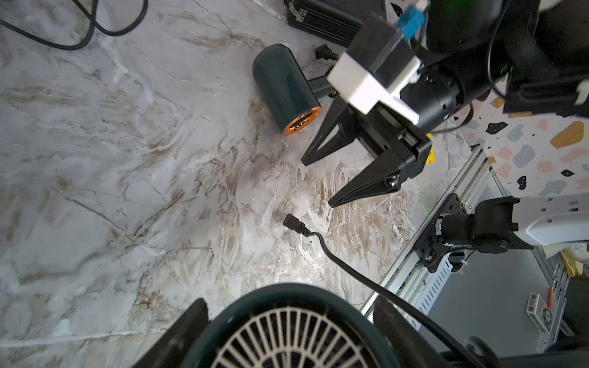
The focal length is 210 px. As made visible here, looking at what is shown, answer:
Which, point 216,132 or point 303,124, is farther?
point 303,124

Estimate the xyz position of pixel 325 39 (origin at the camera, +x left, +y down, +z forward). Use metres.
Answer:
(-0.074, -0.304, 0.441)

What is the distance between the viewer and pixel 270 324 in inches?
2.83

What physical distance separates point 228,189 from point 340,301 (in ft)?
0.895

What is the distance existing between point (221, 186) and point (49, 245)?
0.195 meters

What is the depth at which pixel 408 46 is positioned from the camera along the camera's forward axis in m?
0.128

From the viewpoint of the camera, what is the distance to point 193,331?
0.242 feet

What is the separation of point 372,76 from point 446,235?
1.518 ft

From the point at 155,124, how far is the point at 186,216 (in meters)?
0.130

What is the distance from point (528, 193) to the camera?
1.904 feet

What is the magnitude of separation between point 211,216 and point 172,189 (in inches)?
2.51

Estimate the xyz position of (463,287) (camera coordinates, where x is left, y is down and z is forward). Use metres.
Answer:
(-0.424, 0.219, 0.505)

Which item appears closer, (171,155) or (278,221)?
(171,155)

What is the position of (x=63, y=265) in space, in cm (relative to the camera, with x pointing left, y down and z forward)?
(25.7, 7.7, 23.3)

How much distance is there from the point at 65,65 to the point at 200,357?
380mm

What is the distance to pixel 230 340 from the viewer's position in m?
0.065

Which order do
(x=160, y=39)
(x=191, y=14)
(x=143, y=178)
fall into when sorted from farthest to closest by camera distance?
(x=191, y=14), (x=160, y=39), (x=143, y=178)

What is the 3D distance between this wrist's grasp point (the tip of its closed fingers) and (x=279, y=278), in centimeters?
24.7

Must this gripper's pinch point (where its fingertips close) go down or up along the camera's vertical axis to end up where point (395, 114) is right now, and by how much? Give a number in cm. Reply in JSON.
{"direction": "up", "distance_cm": 12.0}

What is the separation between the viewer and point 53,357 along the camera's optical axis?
0.722 ft

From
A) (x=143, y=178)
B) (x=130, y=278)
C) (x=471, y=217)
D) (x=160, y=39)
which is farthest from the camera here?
(x=471, y=217)

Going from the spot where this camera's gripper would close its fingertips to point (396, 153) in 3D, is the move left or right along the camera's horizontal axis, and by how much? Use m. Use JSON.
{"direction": "right", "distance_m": 0.098}

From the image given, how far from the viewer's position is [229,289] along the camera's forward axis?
0.297 metres

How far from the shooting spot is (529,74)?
0.562 ft

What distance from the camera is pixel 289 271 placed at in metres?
0.336

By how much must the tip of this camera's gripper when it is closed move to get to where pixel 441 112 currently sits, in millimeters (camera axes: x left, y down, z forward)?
(-147, -122, 106)
